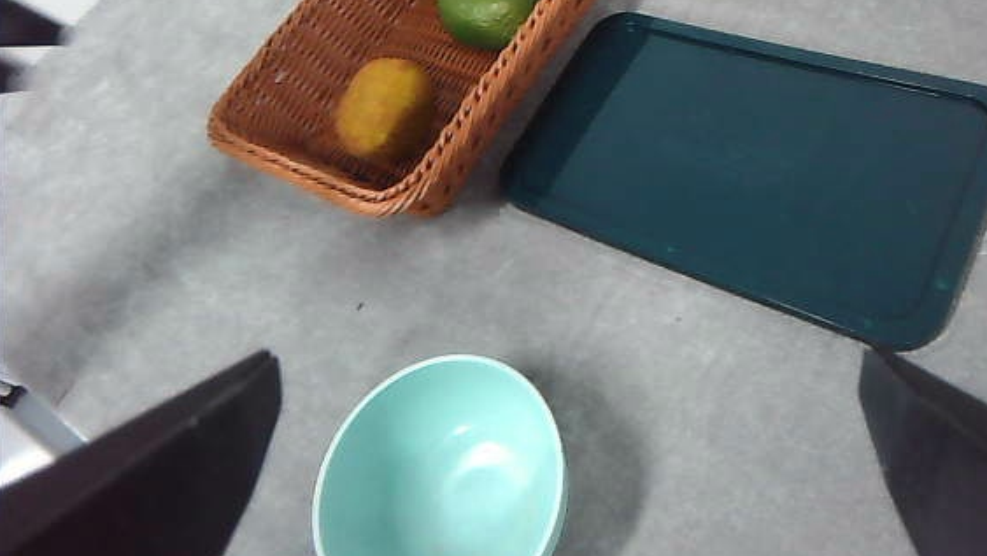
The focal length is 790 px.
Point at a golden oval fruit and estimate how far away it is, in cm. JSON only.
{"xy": [383, 107], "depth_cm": 49.8}
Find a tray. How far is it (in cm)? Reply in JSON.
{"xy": [766, 174], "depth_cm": 44.7}
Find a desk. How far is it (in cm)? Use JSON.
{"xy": [731, 397], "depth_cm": 39.0}
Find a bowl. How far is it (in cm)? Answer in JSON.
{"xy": [444, 488], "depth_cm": 39.9}
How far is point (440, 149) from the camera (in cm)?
45.3
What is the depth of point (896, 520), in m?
0.342
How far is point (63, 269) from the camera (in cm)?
57.6
